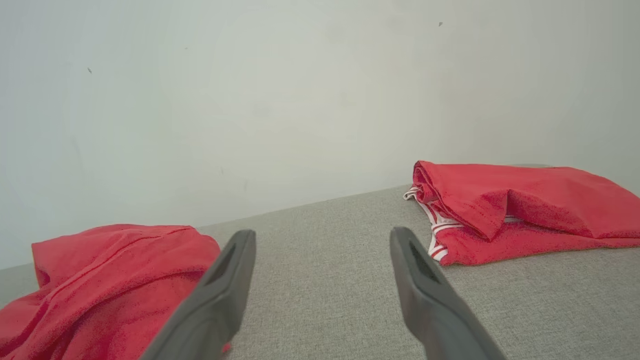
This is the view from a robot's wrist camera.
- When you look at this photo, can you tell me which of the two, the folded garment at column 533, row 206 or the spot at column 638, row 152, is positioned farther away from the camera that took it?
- The more distant is the spot at column 638, row 152.
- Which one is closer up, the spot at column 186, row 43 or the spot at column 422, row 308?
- It looks like the spot at column 422, row 308 is nearer.
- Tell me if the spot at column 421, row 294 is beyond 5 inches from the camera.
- No
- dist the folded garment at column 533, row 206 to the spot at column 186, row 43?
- It comes to 21 inches.
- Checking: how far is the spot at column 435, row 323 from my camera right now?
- Maybe 3 inches.
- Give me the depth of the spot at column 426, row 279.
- Its depth is about 3 inches.
